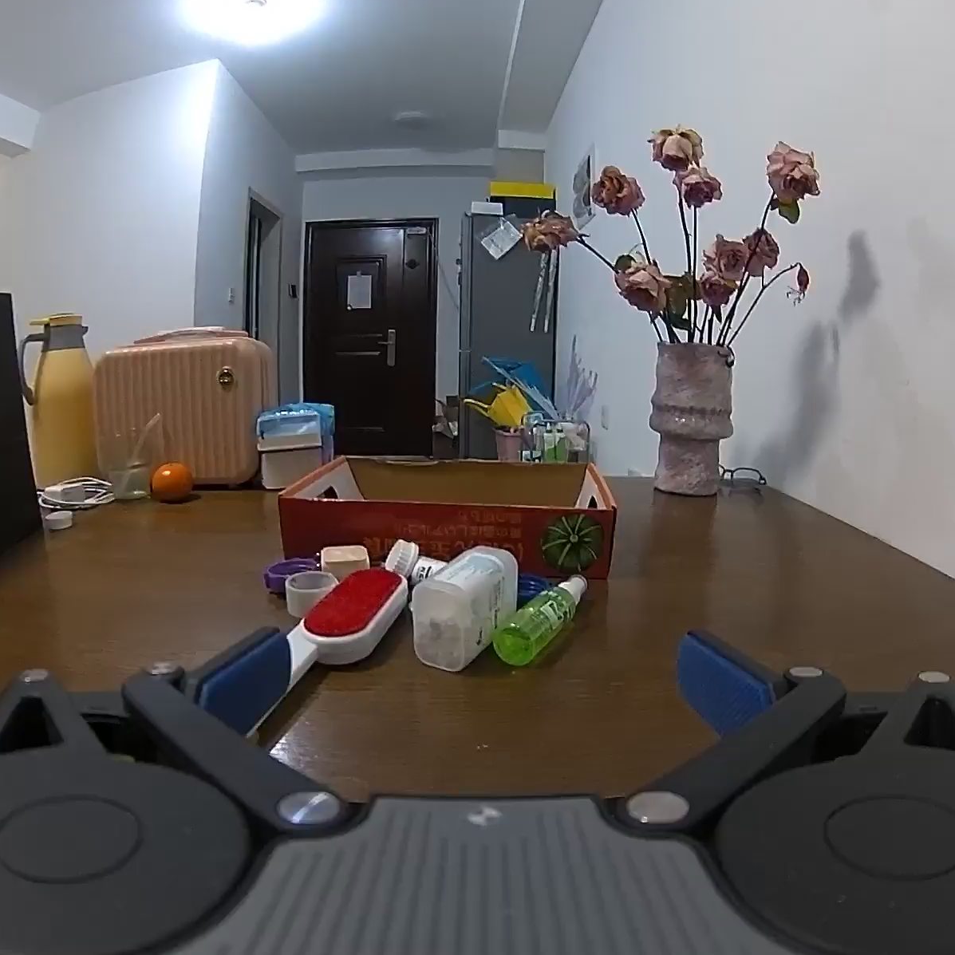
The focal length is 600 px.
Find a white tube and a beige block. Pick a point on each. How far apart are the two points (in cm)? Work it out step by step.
White tube: at (405, 557), depth ≈ 52.5 cm
Beige block: at (345, 557), depth ≈ 51.7 cm
Gap in the image plane ≈ 5.3 cm
Depth gap = 52.5 - 51.7 = 0.8 cm
Distance = √(gap in the image plane² + depth gap²) = √(5.3² + 0.8²) = 5.4 cm
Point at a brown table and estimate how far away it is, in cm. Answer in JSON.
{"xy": [764, 581], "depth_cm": 54.9}
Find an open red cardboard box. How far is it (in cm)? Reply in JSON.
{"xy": [445, 529], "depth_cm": 56.0}
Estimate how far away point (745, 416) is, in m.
1.105
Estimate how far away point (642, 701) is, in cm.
35.4
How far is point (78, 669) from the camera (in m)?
0.342
